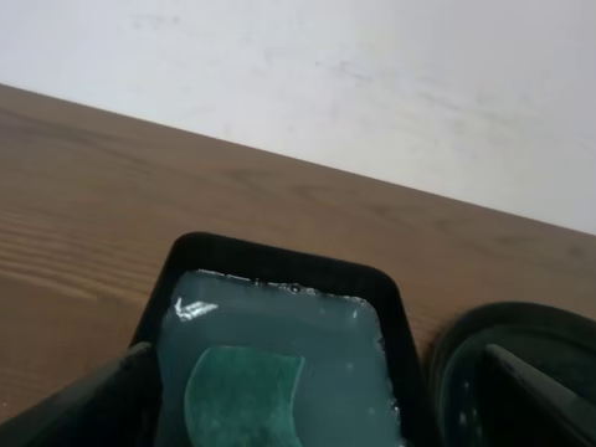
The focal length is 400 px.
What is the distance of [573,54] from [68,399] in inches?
26.98

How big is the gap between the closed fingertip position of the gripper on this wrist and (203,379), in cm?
16.4

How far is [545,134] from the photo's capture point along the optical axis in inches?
23.45

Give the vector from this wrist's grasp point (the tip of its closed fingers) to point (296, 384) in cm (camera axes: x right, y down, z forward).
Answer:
(-0.5, 6.7, 15.6)

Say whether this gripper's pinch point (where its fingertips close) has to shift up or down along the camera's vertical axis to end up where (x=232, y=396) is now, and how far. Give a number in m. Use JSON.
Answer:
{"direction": "down", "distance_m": 0.065}

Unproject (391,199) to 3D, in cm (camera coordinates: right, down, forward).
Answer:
(13.8, -3.5, 58.4)

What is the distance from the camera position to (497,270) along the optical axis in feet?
1.613

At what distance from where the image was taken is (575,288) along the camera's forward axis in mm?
506

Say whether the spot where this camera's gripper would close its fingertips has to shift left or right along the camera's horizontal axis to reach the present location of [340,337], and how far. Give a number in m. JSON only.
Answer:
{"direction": "right", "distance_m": 0.031}

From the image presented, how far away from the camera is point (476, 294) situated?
0.434 meters

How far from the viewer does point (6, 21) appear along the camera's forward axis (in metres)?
0.515

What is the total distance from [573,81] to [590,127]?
85 millimetres

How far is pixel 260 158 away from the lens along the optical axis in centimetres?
57.8

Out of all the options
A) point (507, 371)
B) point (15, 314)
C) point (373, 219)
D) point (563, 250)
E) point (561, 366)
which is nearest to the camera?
point (507, 371)

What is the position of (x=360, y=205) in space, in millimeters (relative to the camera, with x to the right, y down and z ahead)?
(85, -24, 537)

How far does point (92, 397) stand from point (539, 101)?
668 millimetres

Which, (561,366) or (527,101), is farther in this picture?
(527,101)

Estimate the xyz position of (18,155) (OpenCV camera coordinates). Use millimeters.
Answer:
(-288, -70, 428)

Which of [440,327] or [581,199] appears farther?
[581,199]

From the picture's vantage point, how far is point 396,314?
12.76 inches

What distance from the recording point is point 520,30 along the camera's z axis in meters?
0.523

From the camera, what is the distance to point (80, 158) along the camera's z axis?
0.454 m

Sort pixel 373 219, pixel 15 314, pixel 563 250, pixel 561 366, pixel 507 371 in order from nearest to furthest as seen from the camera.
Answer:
pixel 507 371 → pixel 15 314 → pixel 561 366 → pixel 373 219 → pixel 563 250

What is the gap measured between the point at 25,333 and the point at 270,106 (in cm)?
41.0

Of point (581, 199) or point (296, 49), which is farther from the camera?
point (581, 199)

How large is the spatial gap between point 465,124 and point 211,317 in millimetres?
473

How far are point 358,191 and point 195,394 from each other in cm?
39.8
